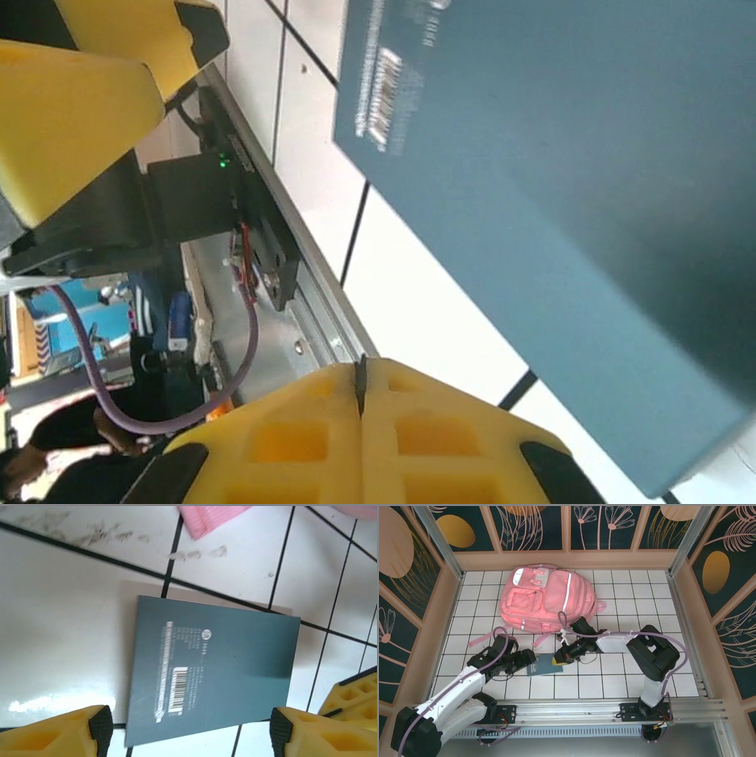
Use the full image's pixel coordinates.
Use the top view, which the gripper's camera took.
gripper line to the booklet at (554, 125), vertical (wrist cam) (inches; count up as positive) = 1.6
fingertip-to-booklet at (554, 125) lateral offset (inches; count right as positive) = 1.6
forward distance from the fingertips along the gripper's pointing direction to the booklet at (554, 125) (inches) = 1.4
